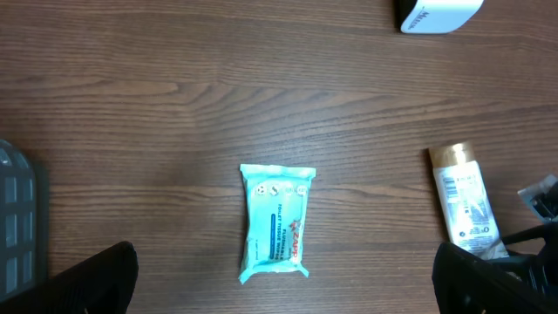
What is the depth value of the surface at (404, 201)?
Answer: 36.6 centimetres
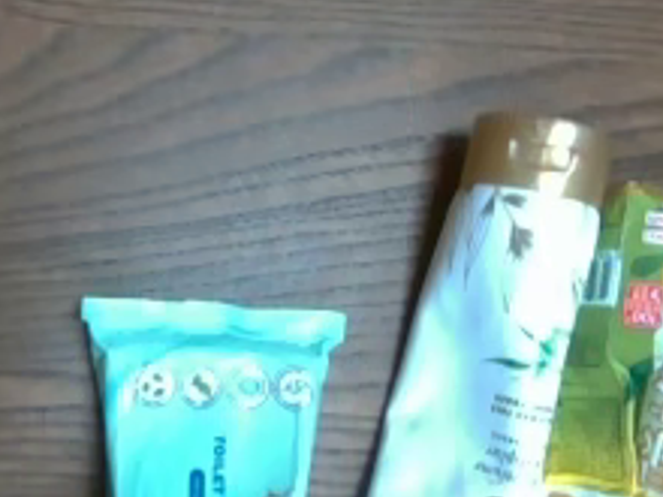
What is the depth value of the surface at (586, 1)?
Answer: 39.3 centimetres
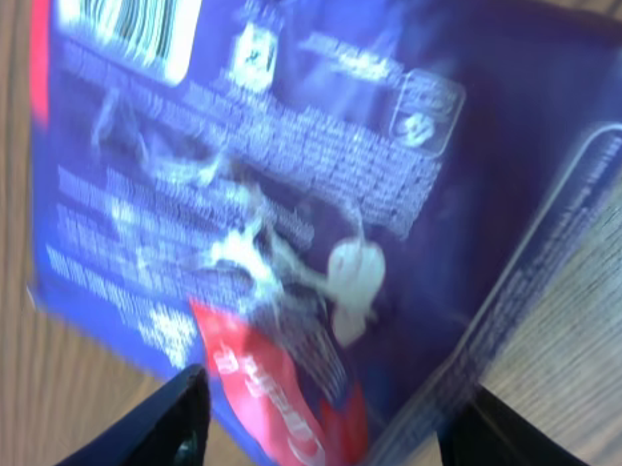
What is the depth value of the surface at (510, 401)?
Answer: 15.9 centimetres
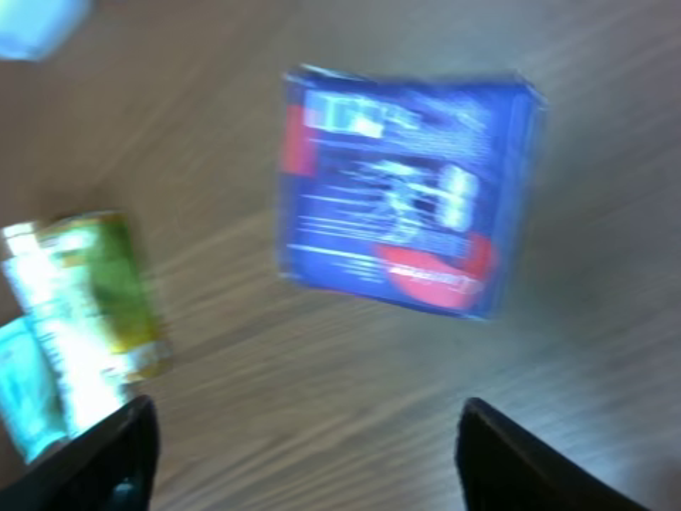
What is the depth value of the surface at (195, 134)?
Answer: 33.4 centimetres
